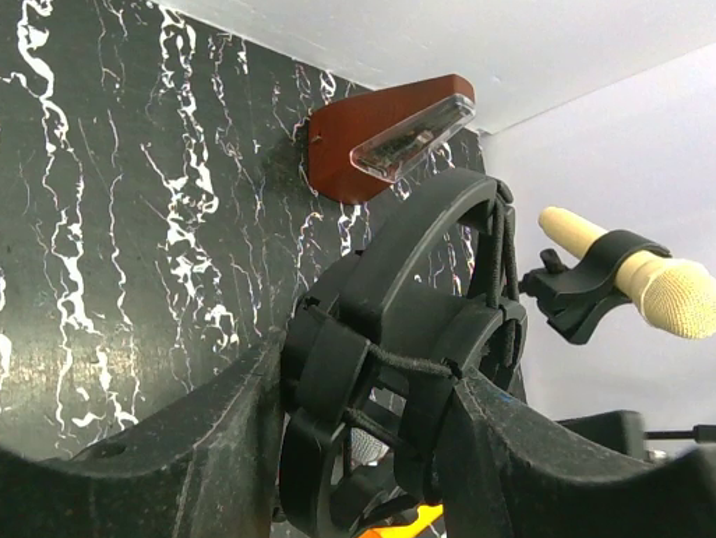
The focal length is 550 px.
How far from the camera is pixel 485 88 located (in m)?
0.852

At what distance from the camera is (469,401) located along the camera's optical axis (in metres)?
0.092

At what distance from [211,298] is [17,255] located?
167mm

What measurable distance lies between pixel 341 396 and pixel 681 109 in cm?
88.7

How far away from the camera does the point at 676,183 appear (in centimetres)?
80.6

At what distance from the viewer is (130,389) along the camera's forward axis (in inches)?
17.78

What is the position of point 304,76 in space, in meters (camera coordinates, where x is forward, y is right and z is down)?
(0.694, -0.067, -0.242)

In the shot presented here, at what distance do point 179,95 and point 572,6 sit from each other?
0.487m

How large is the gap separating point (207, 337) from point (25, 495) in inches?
19.66

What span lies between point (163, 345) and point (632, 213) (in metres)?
0.719

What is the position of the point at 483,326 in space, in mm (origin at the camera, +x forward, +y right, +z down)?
(129, 30, 14)

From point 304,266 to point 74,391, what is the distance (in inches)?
10.81

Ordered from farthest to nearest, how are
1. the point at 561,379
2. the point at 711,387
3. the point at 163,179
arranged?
1. the point at 561,379
2. the point at 711,387
3. the point at 163,179

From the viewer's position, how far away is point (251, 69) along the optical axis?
0.631 meters

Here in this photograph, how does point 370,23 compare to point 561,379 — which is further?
point 561,379

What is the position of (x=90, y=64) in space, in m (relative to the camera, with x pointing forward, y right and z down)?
(0.490, -0.239, -0.181)

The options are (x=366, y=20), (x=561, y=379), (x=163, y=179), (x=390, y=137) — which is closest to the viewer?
(x=163, y=179)

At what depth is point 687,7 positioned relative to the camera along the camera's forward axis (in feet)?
2.315

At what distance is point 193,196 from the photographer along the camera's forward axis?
53.7cm

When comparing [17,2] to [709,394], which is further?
[709,394]

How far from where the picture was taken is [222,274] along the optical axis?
541 mm

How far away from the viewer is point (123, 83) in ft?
1.674
